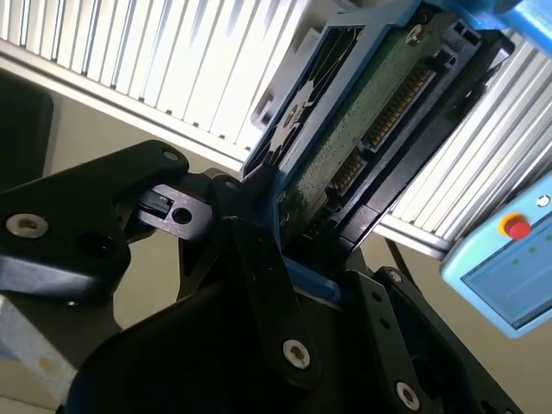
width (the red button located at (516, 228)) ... 3 cm
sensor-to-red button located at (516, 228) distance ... 47 cm
